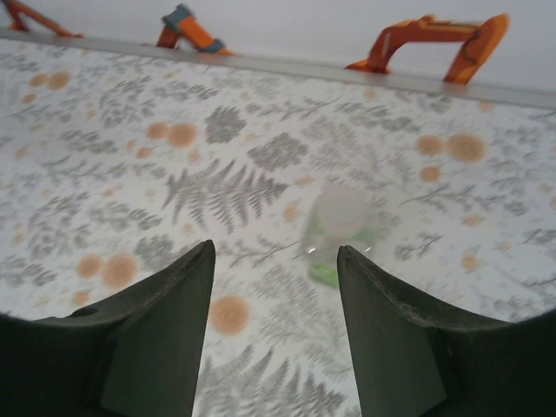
Depth reading at the surface at (112, 52)?
1. 56.1 centimetres 2. 159.8 centimetres 3. 94.7 centimetres
Answer:
1
Camera distance of the surface at (505, 232)?
1. 16.9 centimetres 2. 35.3 centimetres
Answer:
2
how far away is the surface at (241, 253) from the surface at (227, 96)
1. 13.9 centimetres 2. 23.2 centimetres 3. 38.6 centimetres 4. 64.4 centimetres
Answer:
2
